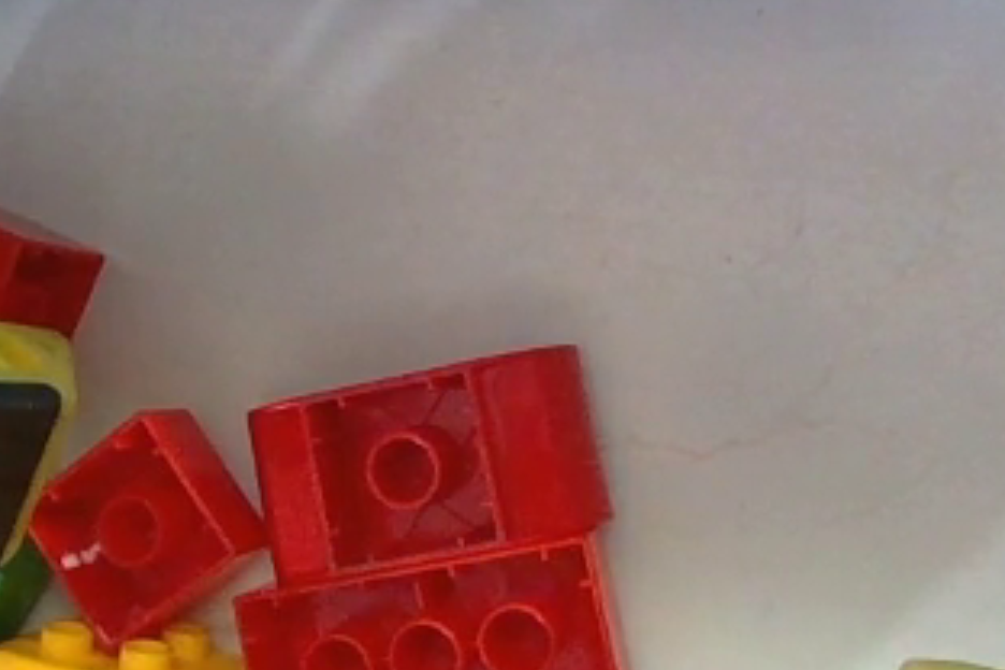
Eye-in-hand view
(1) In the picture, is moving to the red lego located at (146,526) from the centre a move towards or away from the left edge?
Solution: towards
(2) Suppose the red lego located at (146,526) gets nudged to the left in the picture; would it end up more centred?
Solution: no
